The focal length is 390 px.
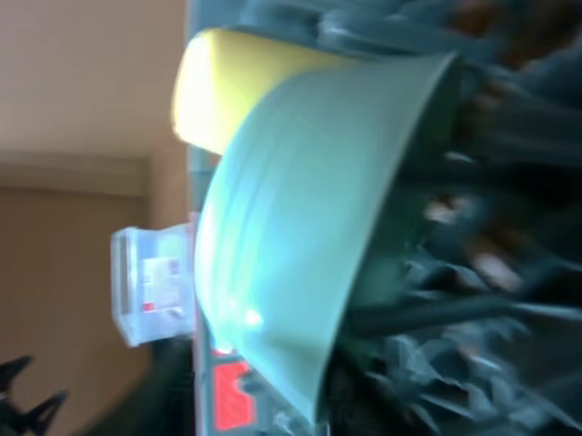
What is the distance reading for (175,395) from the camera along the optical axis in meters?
0.072

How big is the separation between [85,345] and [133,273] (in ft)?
1.981

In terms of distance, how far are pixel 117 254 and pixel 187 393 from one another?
0.835m

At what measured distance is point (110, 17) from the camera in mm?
483

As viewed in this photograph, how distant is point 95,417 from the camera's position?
0.990 metres

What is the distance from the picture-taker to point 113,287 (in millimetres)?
1058

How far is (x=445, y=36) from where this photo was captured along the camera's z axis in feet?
0.619

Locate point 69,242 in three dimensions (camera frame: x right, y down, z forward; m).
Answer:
(-0.607, 0.068, 1.025)

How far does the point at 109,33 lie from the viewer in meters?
0.515

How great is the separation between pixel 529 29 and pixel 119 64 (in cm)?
59.2

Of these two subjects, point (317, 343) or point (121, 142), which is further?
point (121, 142)

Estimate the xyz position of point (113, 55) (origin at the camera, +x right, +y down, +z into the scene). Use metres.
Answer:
(-0.269, -0.248, 0.571)

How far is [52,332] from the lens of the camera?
97.5 cm

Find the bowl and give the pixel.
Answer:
(295,218)

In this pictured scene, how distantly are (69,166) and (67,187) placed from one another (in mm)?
58

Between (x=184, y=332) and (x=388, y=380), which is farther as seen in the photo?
(x=184, y=332)

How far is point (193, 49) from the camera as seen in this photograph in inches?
7.46

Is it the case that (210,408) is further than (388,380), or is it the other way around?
(210,408)
